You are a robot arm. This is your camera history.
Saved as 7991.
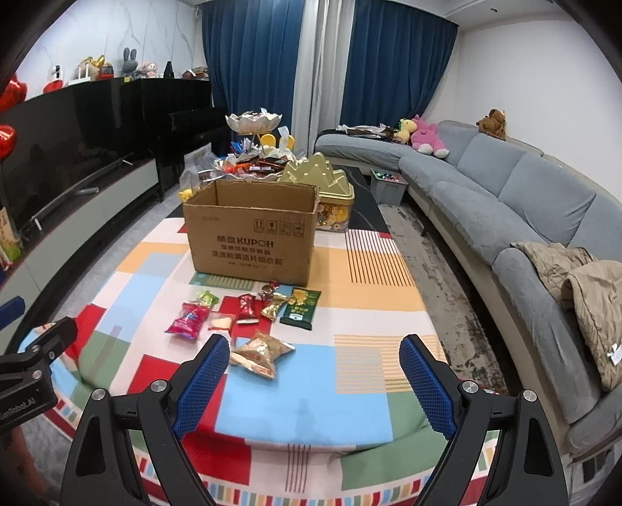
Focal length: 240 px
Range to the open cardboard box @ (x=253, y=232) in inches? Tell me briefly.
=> That's 15.2 inches.
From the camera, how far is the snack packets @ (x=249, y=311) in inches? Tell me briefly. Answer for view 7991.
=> It's roughly 14.8 inches from the lens.
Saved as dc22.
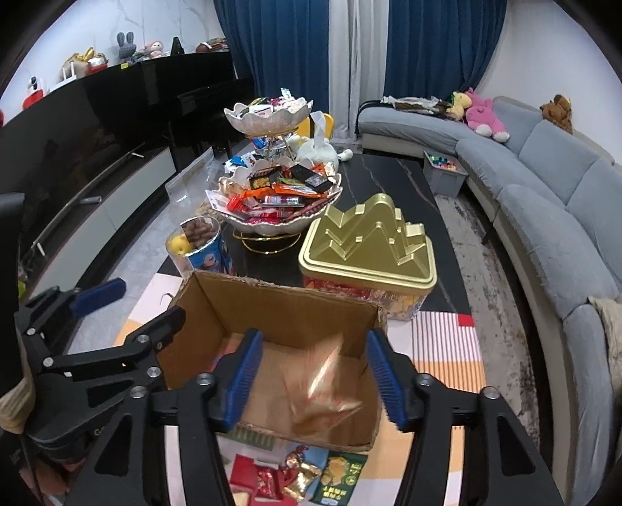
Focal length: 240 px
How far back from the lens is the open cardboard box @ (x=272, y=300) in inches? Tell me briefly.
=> Around 10.8 inches.
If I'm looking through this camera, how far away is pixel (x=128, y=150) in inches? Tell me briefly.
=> About 45.7 inches from the camera.
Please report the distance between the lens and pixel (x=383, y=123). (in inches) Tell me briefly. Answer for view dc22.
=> 57.4 inches from the camera.
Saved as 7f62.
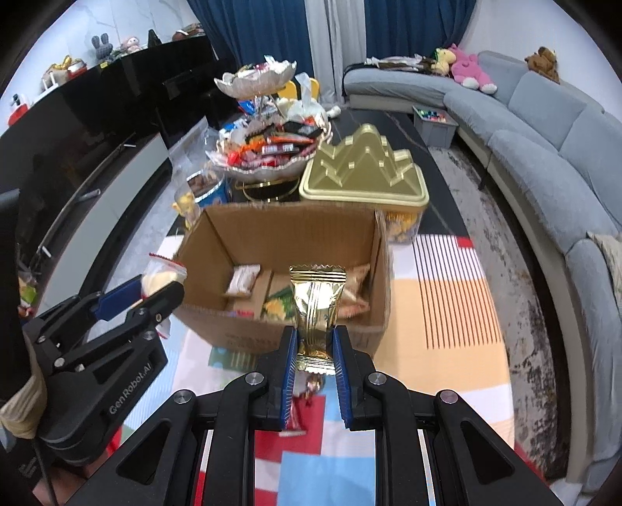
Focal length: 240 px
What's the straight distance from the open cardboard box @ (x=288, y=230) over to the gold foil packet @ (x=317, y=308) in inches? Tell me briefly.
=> It's about 8.3 inches.
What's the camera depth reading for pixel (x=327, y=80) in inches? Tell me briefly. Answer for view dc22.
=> I'd estimate 72.0 inches.
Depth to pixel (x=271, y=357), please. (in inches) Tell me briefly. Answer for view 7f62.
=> 3.7 inches, roughly.
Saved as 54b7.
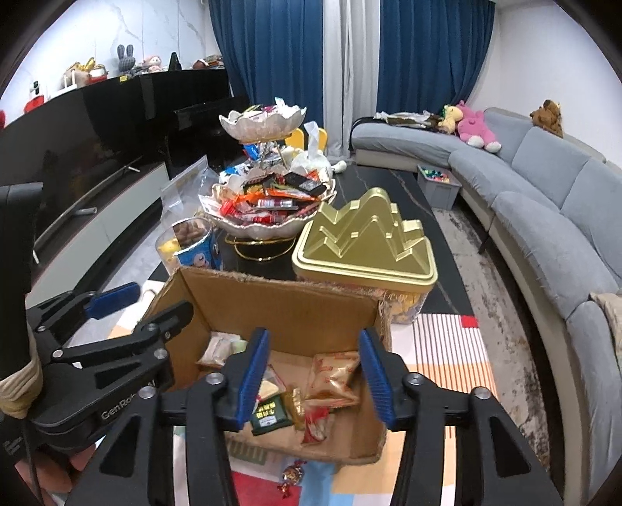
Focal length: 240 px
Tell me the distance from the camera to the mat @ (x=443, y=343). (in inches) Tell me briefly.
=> Roughly 13.4 inches.
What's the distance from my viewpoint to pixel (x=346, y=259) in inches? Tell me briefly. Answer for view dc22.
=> Its depth is about 13.1 inches.
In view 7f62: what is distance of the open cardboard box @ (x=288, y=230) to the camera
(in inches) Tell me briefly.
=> It's 12.3 inches away.
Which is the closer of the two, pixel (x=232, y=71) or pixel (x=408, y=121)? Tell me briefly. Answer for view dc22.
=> Pixel (x=408, y=121) is closer to the camera.
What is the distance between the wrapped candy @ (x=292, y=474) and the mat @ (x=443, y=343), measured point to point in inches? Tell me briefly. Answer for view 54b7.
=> Straight line: 11.7 inches.
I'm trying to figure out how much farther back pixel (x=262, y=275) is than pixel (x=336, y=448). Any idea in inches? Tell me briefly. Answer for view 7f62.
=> Roughly 5.8 inches.
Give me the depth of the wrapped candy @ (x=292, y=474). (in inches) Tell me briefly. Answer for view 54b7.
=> It's roughly 7.8 inches from the lens.
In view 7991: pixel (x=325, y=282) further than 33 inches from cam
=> no
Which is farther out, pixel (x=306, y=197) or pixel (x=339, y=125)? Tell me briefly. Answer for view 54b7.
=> Probably pixel (x=339, y=125).
